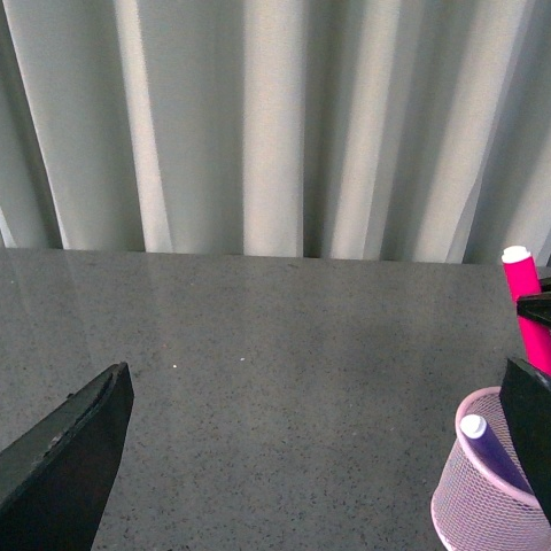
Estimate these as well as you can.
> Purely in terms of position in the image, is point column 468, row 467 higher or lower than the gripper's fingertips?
lower
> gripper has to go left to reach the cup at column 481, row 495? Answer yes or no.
no
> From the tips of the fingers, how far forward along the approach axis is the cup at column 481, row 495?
9.1 centimetres
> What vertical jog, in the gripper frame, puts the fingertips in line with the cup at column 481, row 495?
17.2 centimetres down
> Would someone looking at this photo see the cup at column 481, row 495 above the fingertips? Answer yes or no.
no
